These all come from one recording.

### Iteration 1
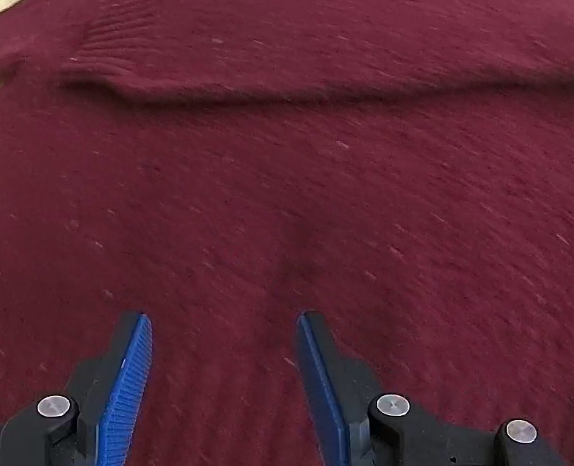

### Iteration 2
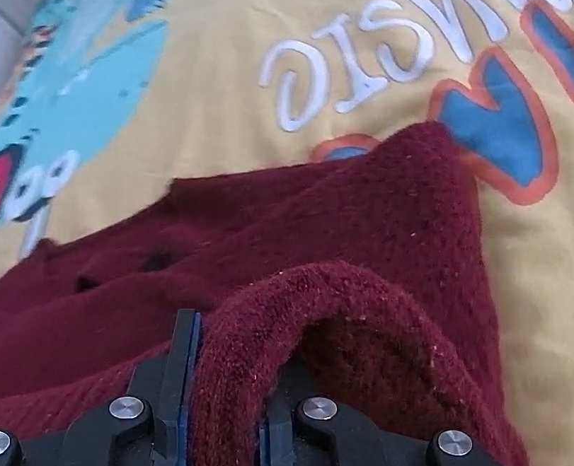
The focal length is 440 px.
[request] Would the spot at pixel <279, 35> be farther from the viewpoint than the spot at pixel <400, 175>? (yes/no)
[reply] yes
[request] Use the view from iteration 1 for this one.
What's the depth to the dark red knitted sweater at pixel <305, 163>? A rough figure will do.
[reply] 226 mm
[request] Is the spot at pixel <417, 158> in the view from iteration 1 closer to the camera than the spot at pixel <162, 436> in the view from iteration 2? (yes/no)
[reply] no
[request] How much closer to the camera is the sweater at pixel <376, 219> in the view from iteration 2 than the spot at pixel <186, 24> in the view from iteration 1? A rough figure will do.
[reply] 78 mm
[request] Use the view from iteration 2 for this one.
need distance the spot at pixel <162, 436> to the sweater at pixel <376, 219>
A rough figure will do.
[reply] 155 mm
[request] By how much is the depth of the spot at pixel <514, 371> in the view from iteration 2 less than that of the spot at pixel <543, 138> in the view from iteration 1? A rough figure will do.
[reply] 59 mm
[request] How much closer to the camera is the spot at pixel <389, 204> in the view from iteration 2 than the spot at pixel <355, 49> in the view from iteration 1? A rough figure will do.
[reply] 48 mm
